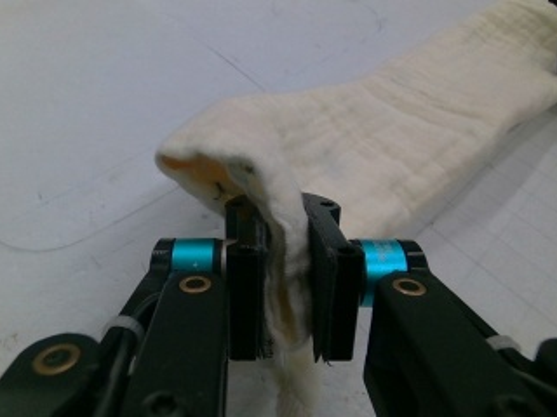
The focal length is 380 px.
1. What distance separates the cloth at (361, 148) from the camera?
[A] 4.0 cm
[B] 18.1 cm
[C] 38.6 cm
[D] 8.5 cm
B
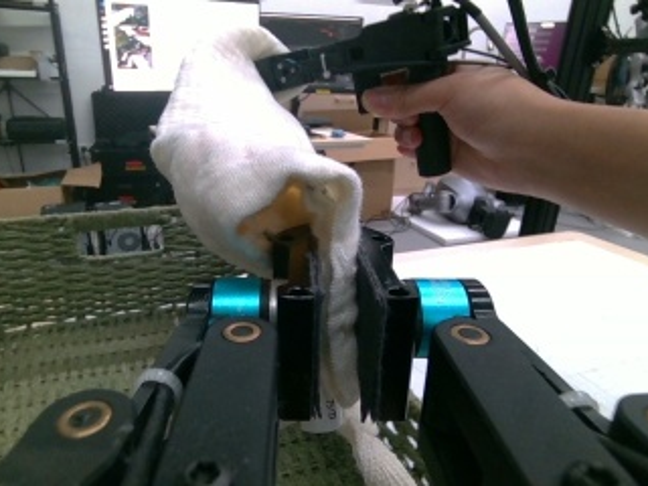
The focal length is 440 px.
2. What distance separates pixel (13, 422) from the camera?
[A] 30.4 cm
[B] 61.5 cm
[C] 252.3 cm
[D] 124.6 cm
A
